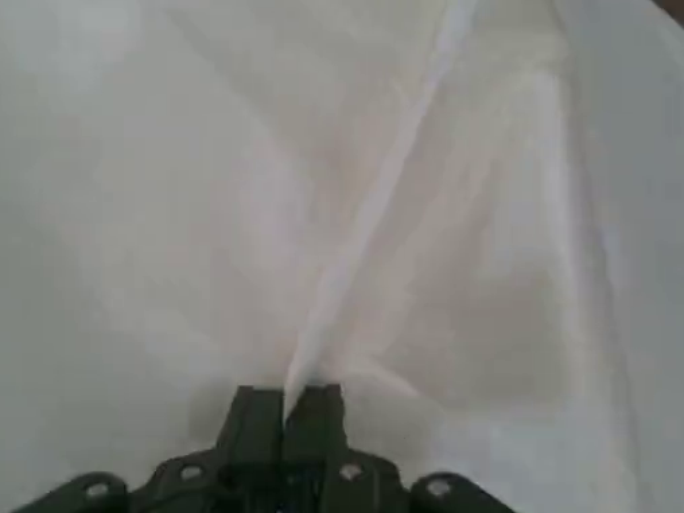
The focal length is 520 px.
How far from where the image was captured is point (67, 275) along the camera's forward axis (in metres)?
0.177

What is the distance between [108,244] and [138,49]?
0.247ft

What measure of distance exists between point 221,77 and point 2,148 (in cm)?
8.4

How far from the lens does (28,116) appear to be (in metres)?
0.186

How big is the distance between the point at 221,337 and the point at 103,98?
9.9 cm

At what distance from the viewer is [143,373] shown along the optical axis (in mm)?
173

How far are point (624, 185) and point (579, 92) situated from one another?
3.9 centimetres

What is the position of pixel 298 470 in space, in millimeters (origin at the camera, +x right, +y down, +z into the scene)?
(-9, 46, 112)

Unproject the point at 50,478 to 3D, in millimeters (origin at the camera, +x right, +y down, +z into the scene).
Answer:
(-95, 73, 166)

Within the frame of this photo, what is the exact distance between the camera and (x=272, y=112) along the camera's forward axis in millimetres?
187

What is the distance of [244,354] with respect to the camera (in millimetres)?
175

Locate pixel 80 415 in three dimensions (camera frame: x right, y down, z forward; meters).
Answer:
(-0.087, 0.053, 0.170)

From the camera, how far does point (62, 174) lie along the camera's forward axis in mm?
183

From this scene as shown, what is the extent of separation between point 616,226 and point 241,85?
145 millimetres

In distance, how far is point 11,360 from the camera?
0.171m

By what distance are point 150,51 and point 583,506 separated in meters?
0.218

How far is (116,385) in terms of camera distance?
172mm

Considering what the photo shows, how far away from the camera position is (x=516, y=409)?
17.4cm
